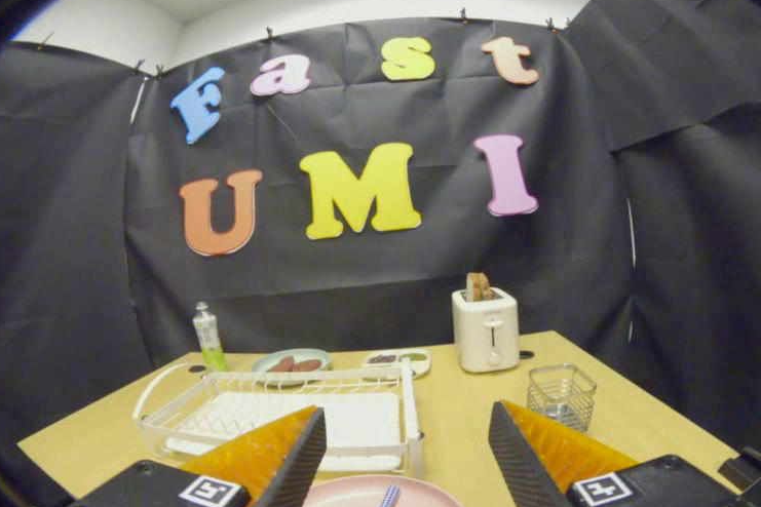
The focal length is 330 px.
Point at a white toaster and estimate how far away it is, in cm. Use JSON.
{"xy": [488, 316], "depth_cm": 61.8}
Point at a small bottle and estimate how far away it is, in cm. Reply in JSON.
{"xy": [205, 321], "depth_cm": 66.6}
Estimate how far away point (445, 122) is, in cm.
90.7
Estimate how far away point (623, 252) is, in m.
0.911
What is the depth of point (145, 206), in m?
0.862
